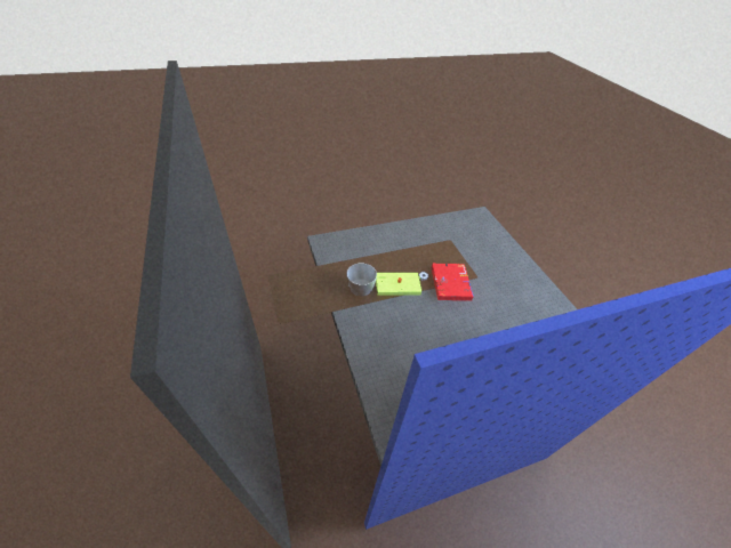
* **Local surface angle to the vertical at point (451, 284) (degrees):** 90
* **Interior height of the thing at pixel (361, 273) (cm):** 6.3
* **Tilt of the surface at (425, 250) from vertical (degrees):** 90
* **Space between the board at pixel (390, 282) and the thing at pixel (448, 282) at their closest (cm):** 5.3
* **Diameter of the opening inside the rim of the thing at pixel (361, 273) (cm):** 9.2
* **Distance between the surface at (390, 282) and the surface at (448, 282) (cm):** 19.3
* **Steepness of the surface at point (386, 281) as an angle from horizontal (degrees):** 1
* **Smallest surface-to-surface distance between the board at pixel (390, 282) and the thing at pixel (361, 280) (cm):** 1.2
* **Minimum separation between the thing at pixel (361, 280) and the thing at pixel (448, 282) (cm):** 20.5
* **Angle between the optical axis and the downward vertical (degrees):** 43
